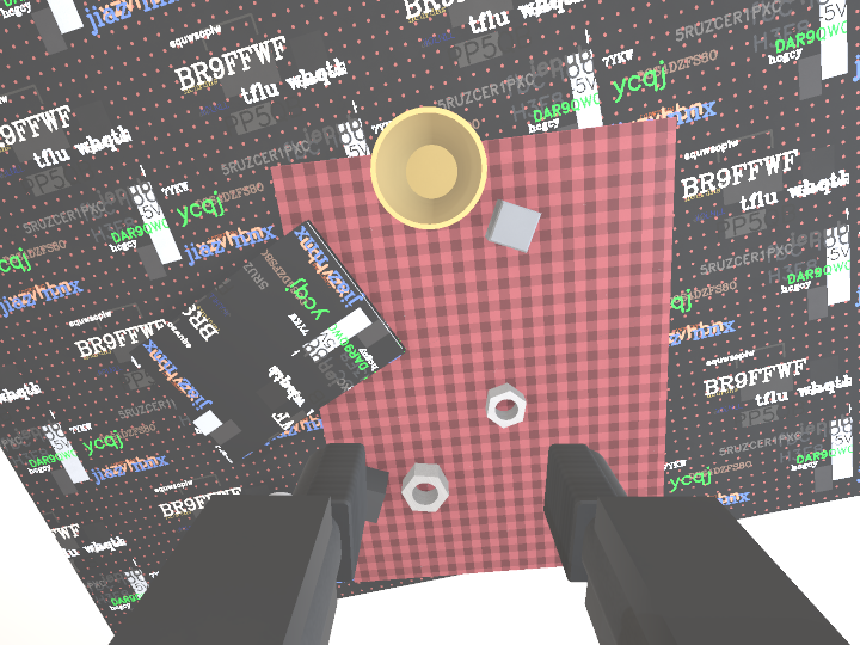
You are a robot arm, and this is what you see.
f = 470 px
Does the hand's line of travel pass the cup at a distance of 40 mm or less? No
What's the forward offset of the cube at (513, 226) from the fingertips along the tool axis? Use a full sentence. For the fingertips to be even with the cube at (513, 226), the arm must advance 259 mm.
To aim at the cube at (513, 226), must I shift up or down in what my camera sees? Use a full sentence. From the wrist cam's viewpoint, getting the tool on the cube at (513, 226) means going up.
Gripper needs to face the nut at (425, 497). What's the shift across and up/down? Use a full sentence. To face the nut at (425, 497) head-on, the hand should translate 11 mm to the left and 218 mm down.
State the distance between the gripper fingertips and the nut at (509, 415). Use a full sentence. The gap from the gripper tips to the nut at (509, 415) is around 318 mm.
